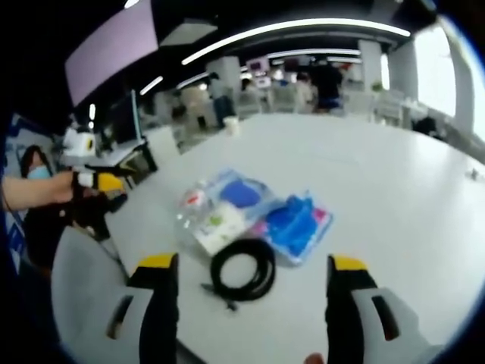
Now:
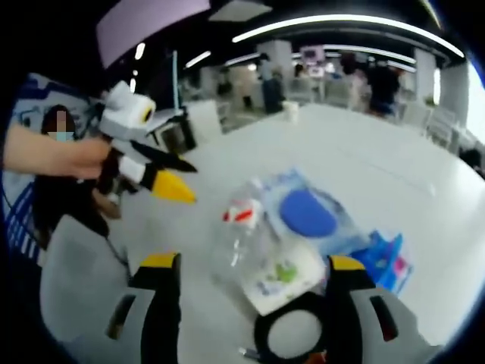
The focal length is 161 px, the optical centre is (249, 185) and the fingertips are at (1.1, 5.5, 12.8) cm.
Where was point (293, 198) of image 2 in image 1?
[230, 187]
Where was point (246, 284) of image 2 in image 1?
[195, 233]
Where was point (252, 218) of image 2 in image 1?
[198, 200]
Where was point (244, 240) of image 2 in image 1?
[193, 212]
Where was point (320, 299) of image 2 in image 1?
[251, 242]
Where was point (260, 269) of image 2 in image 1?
[201, 222]
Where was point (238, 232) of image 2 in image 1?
[189, 209]
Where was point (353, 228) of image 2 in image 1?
[273, 196]
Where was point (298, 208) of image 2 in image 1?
[233, 192]
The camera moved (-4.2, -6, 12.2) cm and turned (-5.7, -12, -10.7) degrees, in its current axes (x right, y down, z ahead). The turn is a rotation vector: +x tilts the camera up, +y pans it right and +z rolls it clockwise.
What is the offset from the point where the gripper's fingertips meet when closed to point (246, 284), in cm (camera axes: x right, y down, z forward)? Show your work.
Same point in image 1: (195, 233)
Lens distortion: too large to triangulate
Depth by eye ≈ 13.7 cm
Right of the camera ≈ -0.3 cm
Down from the camera ≈ 9.8 cm
Offset = (right, down, depth) − fingertips = (-0.3, 9.8, 13.7) − (1.1, 5.5, 12.8) = (-1.4, 4.3, 0.9) cm
Between the fingers? no
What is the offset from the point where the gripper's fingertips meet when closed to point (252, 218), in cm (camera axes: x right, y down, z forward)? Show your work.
Same point in image 1: (198, 200)
Lens distortion: small
Corrected for the turn = (198, 200) rotated by (5.7, 12, 10.7) degrees = (233, 177)
Disparity in y = 177 − 218 = -41 px
Pixels from centre = 177 − 185 = -8 px
Depth = (focal length × move down − pixels from centre × move ahead) ÷ disparity = (161 × (-6) − (-8) × 12.2) ÷ (-41) = (-966 − (-97.6)) ÷ (-41) = -868.4 ÷ (-41) = 21.2 cm
Right of the camera ≈ 0.4 cm
Down from the camera ≈ 4.5 cm
Offset = (right, down, depth) − fingertips = (0.4, 4.5, 21.2) − (1.1, 5.5, 12.8) = (-0.7, -1.0, 8.4) cm
Between the fingers? no
